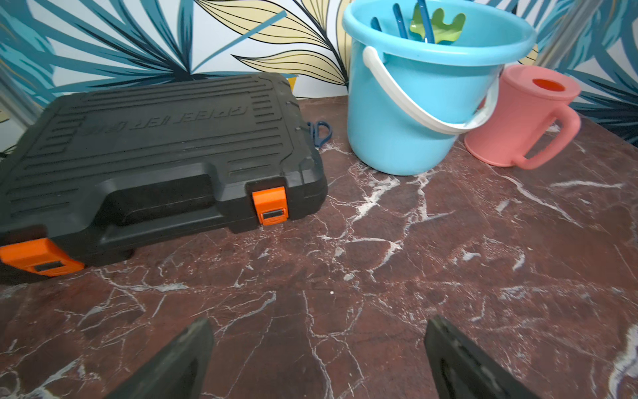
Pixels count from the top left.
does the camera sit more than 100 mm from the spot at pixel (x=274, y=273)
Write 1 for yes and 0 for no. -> 1
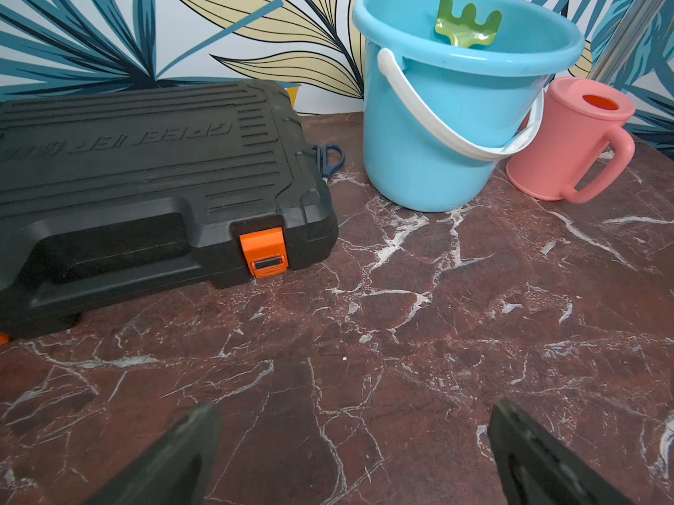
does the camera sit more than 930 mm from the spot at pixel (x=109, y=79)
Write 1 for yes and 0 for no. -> 0
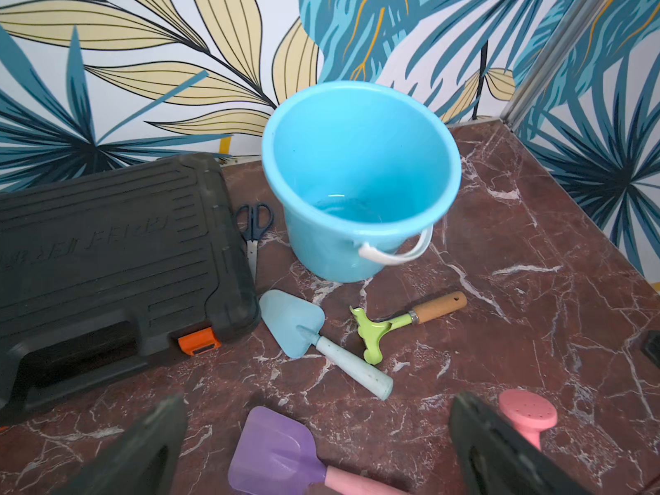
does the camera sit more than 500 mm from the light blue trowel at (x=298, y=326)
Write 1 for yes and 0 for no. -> 0
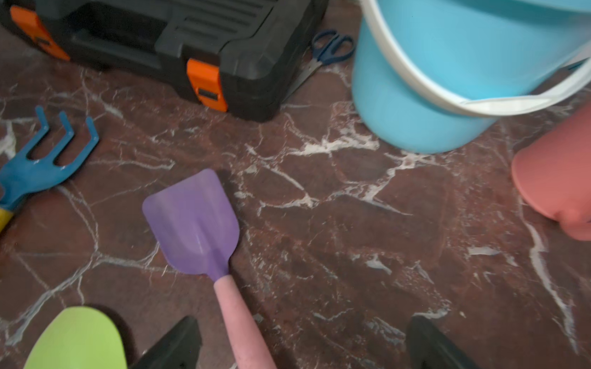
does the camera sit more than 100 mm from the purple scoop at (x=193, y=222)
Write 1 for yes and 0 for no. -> 1
